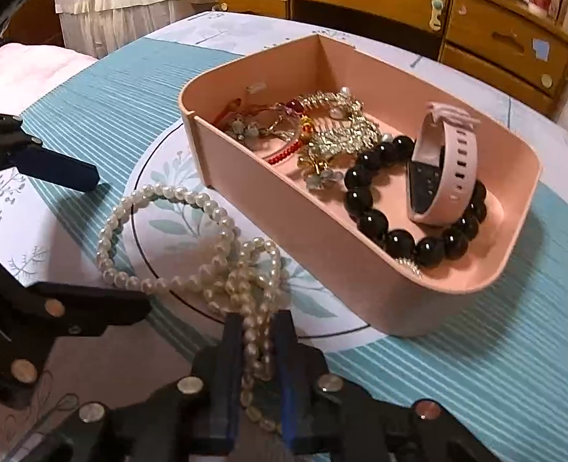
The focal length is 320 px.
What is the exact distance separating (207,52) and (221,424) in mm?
338

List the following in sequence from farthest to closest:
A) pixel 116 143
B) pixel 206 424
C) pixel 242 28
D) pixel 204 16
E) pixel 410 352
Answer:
pixel 204 16 > pixel 242 28 > pixel 116 143 > pixel 410 352 > pixel 206 424

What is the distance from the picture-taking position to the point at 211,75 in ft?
0.550

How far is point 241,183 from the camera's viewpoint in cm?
14.4

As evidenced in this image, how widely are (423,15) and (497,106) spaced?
0.611m

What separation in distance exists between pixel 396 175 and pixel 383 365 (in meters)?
0.109

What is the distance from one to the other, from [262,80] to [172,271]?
0.134 m

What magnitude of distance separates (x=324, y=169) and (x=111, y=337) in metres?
0.133

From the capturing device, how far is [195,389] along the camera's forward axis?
2.90 inches

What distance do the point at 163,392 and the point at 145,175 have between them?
5.84 inches

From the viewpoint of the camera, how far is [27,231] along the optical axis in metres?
0.160

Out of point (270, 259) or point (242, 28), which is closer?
point (270, 259)

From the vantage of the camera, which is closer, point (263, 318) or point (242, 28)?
point (263, 318)

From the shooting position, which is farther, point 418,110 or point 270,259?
point 418,110

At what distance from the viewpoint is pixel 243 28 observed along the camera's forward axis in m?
0.347

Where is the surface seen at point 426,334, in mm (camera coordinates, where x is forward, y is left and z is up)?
(126, -63, -45)

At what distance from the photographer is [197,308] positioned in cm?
13.4

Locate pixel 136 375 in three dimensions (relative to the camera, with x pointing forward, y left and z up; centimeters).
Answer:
(11.4, 6.1, -6.0)

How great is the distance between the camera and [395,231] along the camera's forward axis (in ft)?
0.465

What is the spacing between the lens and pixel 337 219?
0.342ft

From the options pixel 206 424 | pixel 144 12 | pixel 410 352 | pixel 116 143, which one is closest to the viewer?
pixel 206 424

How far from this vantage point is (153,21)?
1.078 metres

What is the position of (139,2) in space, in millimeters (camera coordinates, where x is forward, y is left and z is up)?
(1026, 593, 995)
